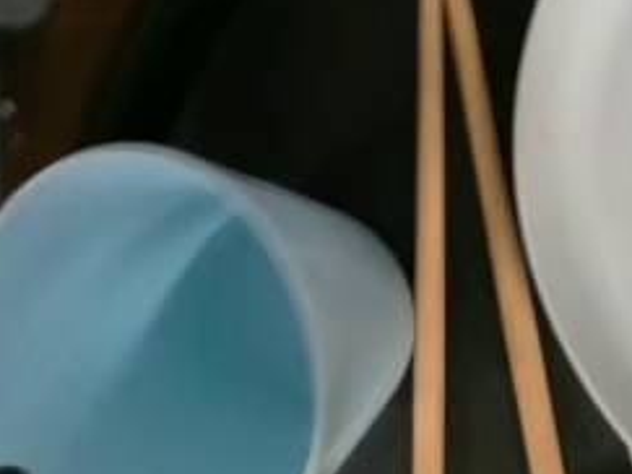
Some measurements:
3D dist pixel <459, 438> to pixel <401, 115>: 3.2 inches.
camera-to-pixel <81, 220> distance: 6.3 inches.
pixel <235, 105> camera range: 9.1 inches.
depth at pixel <27, 214>: 6.0 inches.
Euclidean distance pixel <537, 381> to pixel <144, 3>: 5.5 inches.
camera-to-pixel <459, 438> distance: 8.2 inches.
